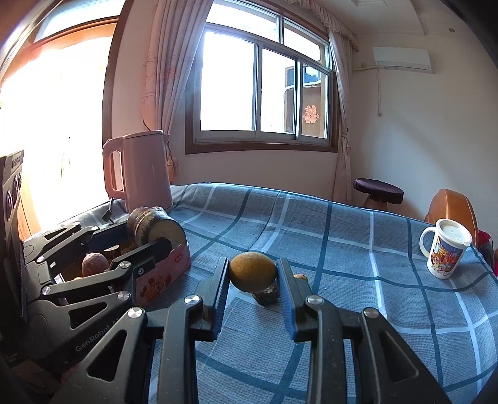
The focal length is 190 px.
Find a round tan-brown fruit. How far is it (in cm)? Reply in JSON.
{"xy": [253, 271], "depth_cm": 10.4}
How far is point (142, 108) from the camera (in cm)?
86.6
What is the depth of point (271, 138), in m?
1.607
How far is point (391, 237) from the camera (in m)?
0.334
